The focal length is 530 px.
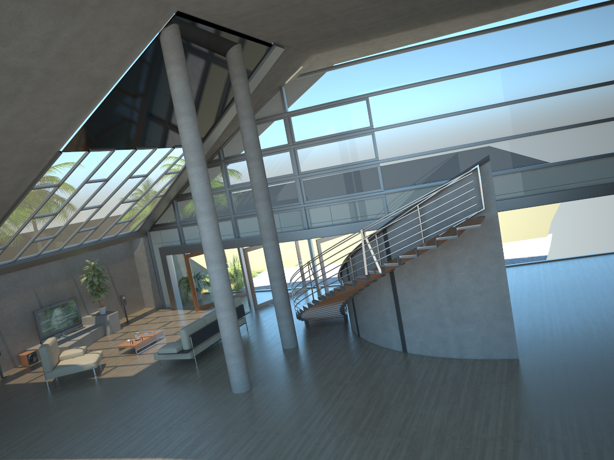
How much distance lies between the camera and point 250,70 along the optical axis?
13208 mm

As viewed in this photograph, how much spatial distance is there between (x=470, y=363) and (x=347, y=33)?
839cm

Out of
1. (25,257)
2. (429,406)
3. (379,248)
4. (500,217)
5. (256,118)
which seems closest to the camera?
(429,406)

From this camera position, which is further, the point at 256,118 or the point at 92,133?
the point at 256,118

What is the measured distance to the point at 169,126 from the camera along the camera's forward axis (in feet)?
42.7

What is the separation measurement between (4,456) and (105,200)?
706 centimetres

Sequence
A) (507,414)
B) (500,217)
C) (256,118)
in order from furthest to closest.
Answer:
(500,217)
(256,118)
(507,414)

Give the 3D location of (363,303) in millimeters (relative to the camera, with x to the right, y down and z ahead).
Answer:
(1237, 1603, 11606)

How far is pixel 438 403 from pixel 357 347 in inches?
132

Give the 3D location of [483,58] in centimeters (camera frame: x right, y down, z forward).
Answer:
(463, -449, 1394)

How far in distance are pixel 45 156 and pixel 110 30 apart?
3.42 m

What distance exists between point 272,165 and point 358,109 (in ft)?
10.2

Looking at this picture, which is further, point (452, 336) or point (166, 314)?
point (166, 314)

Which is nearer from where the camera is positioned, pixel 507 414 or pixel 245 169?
pixel 507 414

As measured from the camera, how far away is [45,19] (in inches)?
298

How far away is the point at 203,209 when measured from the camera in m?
9.82

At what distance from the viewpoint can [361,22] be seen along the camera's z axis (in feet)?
40.7

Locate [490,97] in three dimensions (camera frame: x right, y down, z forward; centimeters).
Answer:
(484, -348, 1401)

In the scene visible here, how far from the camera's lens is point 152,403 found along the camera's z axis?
1046 cm

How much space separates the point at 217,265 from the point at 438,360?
452 centimetres

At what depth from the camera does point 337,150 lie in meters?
15.3

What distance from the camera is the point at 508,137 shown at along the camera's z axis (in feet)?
45.9

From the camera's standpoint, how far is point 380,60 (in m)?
14.6
